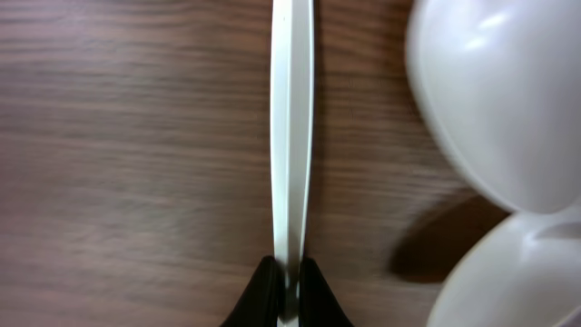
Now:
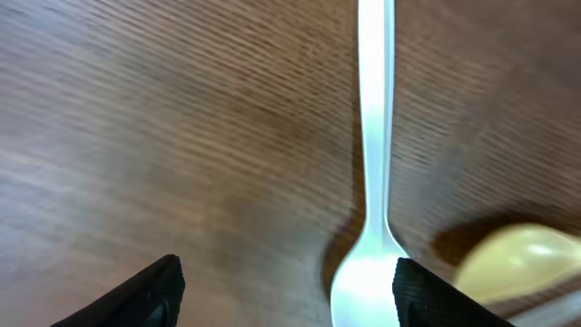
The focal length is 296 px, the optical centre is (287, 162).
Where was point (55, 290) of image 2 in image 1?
[78, 196]
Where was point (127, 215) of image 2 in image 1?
[105, 68]
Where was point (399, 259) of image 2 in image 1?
on the gripper
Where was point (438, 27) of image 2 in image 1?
out of view
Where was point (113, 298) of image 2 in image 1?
on the gripper
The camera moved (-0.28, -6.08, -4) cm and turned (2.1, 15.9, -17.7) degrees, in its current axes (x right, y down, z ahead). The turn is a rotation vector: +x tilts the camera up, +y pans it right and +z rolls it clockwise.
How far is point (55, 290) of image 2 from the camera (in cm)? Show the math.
In image 1: (78, 196)
Lens distortion: small
Corrected for the turn = (78, 196) rotated by (-2.1, -15.9, 17.7) degrees = (-82, 118)
Shift in y = 118 - 290 = -172 px
Pixels from centre = 118 - 162 = -44 px
Depth = (focal length * move down - pixels from centre * move ahead) / shift = (296 * (-6.08) - (-44) * (-4)) / (-172) = (-1799.68 - 176) / (-172) = -1975.68 / (-172) = 11.5 cm
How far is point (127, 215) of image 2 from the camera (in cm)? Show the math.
In image 1: (105, 68)
Lens distortion: small
Corrected for the turn = (105, 68) rotated by (-2.1, -15.9, 17.7) degrees = (20, -16)
Shift in y = -16 - 215 = -231 px
Pixels from centre = -16 - 162 = -178 px
Depth = (focal length * move down - pixels from centre * move ahead) / shift = (296 * (-6.08) - (-178) * (-4)) / (-231) = (-1799.68 - 712) / (-231) = -2511.68 / (-231) = 10.9 cm
